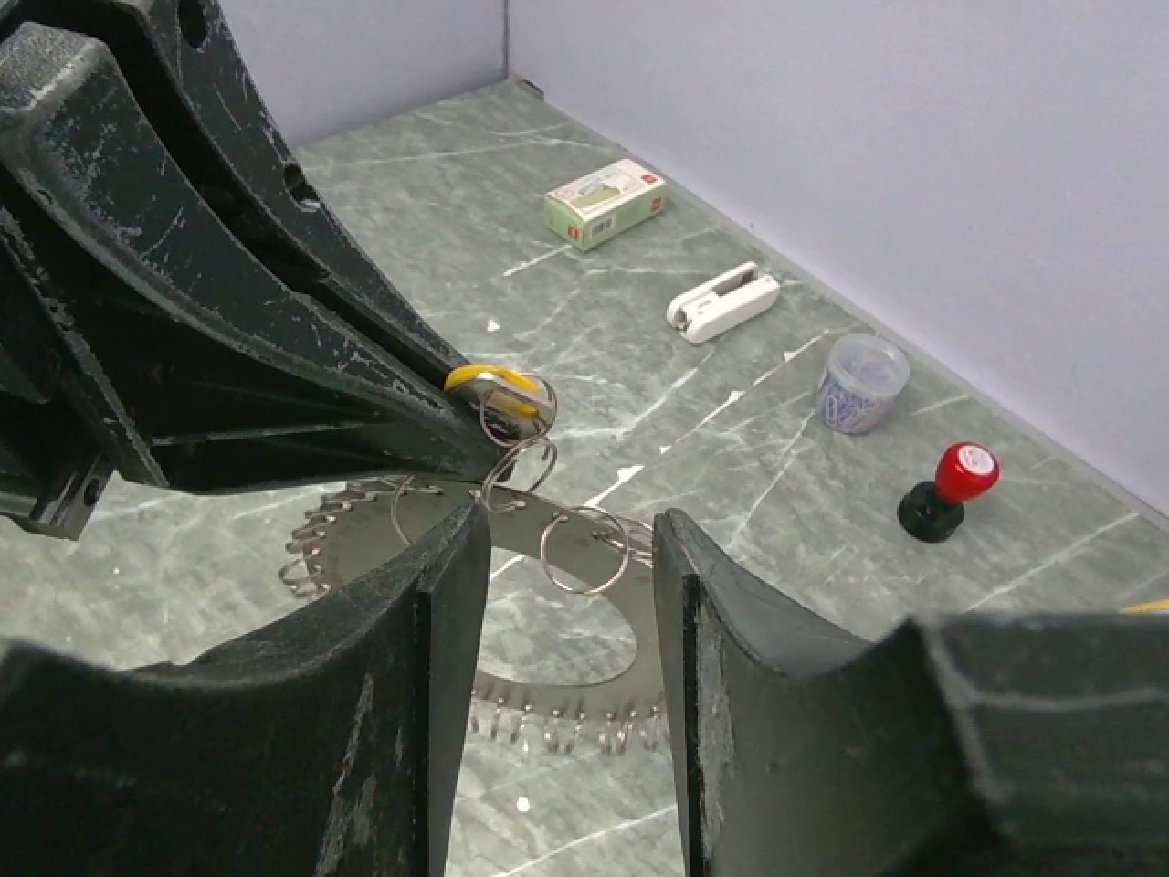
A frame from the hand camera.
Measured across, the white stapler comes to 4.4 cm.
Relative to the camera, the white stapler sits at a depth of 61.3 cm.
